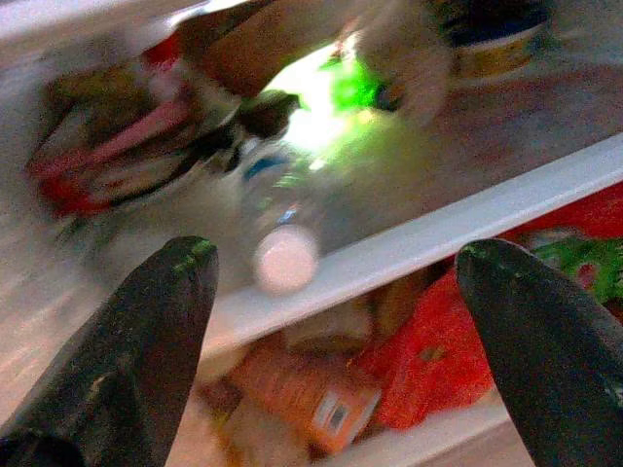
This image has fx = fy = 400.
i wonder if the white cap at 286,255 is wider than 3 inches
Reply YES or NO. NO
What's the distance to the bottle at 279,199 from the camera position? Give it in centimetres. 23 centimetres
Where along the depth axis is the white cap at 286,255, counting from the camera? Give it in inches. 7 inches
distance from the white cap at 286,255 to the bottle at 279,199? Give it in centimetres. 5 centimetres
